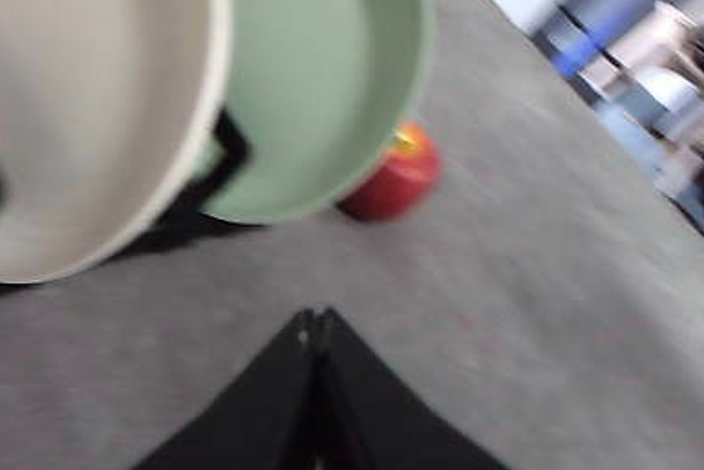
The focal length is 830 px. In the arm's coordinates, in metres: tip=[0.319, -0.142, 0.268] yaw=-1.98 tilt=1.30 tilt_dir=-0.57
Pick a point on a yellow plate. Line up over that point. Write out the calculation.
Yellow plate: pixel (53, 52)
Where the gripper would land: below the image
Gap right in the image ≈ -0.057 m
Gap up in the image ≈ 0.259 m
Image right, in the arm's axes = (cos(yaw), sin(yaw)) = (cos(-1.98), sin(-1.98)) = (-0.398, -0.917)
Image up, in the arm's axes = (-sin(yaw), cos(yaw)) = (0.917, -0.398)
Move = gap right × image right + gap up × image up = -0.057 × (-0.398, -0.917) + 0.259 × (0.917, -0.398) = (0.260, -0.051) m
Target = tip + move = (0.319, -0.142) + (0.260, -0.051) = (0.579, -0.193) m
Distance to move = √(0.260² + (-0.051)²) = 0.265 m
Lined up before moving (within 0.02 m)? 0.265 ≥ 0.02, so no
